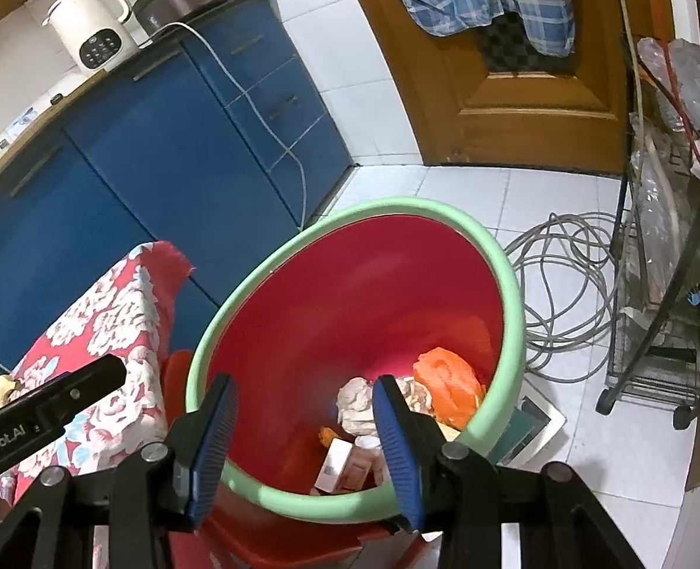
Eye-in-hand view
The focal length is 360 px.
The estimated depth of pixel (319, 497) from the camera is 165 millimetres.
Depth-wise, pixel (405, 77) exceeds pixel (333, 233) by 631 millimetres.
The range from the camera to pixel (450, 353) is 402 millimetres.
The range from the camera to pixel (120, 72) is 590 millimetres.
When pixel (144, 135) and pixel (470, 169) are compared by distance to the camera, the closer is pixel (144, 135).
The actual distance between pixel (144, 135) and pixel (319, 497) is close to 831 millimetres.
